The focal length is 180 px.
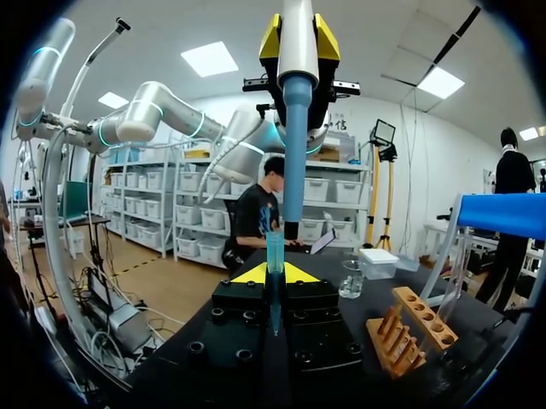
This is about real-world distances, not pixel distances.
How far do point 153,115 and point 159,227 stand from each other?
99.78 inches

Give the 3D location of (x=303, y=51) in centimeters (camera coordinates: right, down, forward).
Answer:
(1.6, -8.6, 7.8)

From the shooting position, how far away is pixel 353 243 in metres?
1.789

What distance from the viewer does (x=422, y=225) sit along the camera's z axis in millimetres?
2080

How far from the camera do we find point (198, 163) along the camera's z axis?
7.327ft

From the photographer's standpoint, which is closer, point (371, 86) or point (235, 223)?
point (235, 223)

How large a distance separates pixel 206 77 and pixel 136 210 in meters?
2.341

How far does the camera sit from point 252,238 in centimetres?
121.5

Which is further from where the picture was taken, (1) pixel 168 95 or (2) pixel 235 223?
(2) pixel 235 223

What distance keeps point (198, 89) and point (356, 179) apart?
110.15 inches

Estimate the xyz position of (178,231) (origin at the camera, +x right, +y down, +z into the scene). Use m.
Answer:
(-1.389, 0.459, 2.268)

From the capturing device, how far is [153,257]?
200.6cm

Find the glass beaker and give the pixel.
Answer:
(351, 279)

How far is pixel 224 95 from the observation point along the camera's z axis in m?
2.558

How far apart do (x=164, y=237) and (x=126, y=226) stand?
1.087 m

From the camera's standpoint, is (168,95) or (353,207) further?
(353,207)

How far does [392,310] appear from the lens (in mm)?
194

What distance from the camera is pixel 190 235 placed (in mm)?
2346
